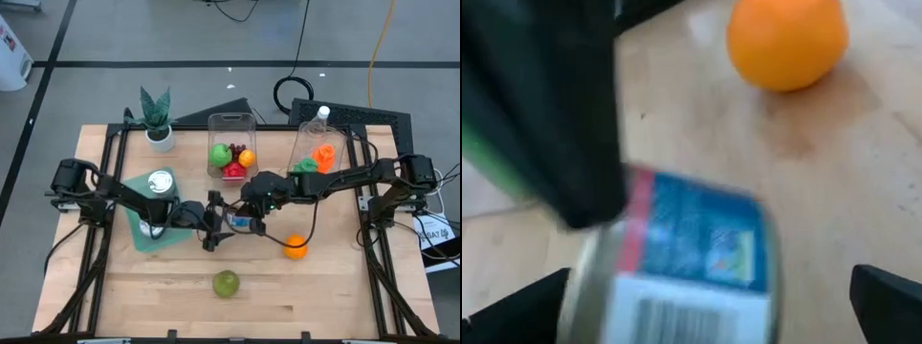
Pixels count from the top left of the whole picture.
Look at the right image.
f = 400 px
(1) Distance from the end of the fingers to the blue-labelled can located at 687,298, please. I need it in millimeters.
Solution: roughly 32 millimeters
